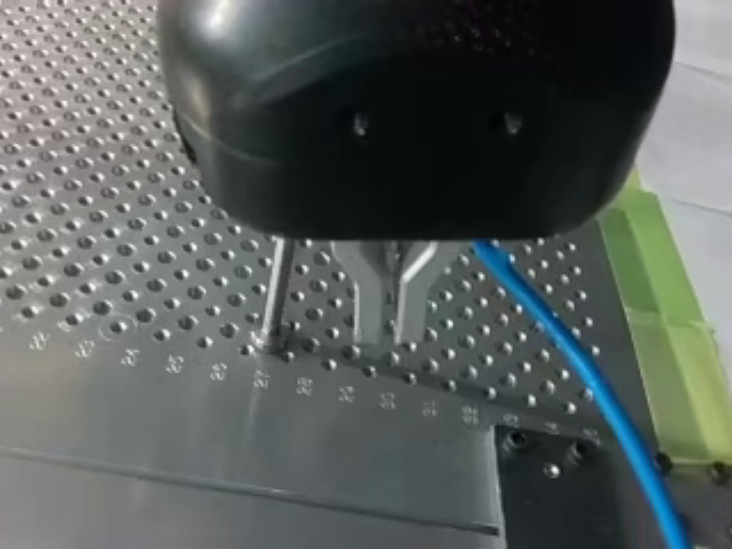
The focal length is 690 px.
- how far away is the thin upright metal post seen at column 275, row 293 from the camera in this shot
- roughly 30.9 cm
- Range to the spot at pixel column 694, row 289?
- roughly 43.0 cm
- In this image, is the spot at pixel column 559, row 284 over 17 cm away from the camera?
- yes
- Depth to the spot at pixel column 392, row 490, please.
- roughly 29.3 cm
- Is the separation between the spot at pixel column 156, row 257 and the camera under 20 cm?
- no
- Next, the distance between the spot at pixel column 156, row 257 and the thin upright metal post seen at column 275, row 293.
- roughly 8.4 cm
